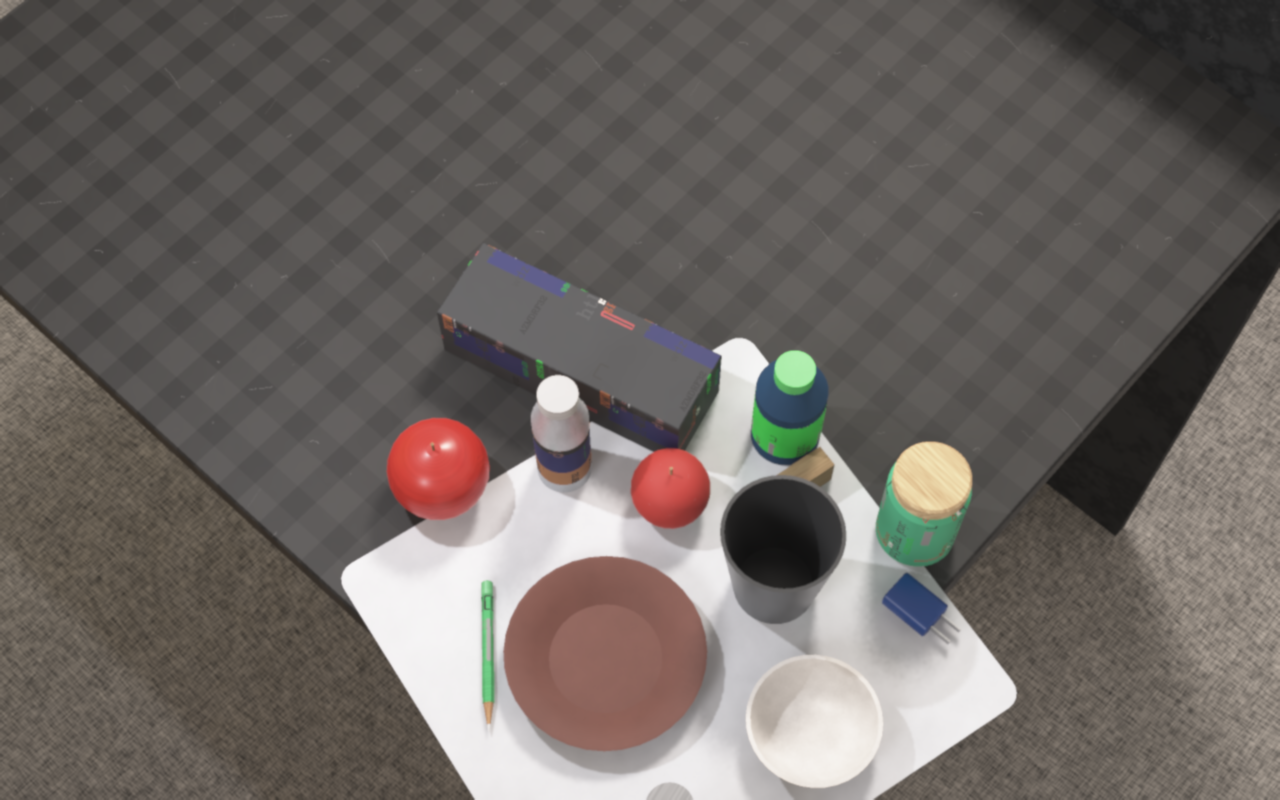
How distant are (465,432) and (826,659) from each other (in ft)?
1.049

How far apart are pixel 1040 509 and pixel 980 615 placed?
0.541 feet

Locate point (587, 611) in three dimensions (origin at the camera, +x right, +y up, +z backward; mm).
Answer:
(-40, -160, -1445)

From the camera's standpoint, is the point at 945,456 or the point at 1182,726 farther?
the point at 1182,726

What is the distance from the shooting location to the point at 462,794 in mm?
2247

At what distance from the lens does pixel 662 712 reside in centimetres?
140.0

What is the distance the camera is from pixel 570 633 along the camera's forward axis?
1437 mm

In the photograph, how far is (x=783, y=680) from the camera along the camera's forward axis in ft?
4.621

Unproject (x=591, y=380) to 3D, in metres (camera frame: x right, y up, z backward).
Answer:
(-0.037, 0.015, -1.461)

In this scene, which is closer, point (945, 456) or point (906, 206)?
point (945, 456)

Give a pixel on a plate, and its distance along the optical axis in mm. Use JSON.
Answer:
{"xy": [605, 653], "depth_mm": 1430}

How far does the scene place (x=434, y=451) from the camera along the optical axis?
1428 mm

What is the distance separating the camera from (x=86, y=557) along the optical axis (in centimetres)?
237.8

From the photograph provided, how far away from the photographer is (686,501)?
143.5 centimetres

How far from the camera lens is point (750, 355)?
1.544 m

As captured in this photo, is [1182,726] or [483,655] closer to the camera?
[483,655]

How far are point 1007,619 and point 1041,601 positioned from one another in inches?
1.95

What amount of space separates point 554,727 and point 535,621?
3.33 inches
